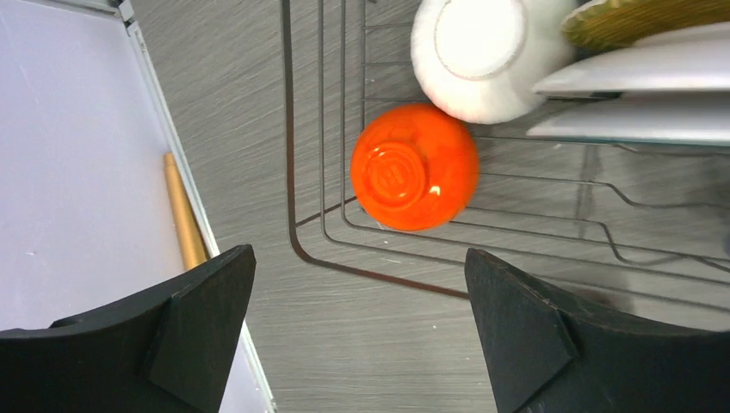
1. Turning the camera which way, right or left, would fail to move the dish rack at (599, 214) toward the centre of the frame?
left
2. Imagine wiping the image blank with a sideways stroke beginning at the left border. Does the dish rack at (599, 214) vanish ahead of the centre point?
no
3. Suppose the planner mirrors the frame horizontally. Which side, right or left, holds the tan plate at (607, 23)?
left
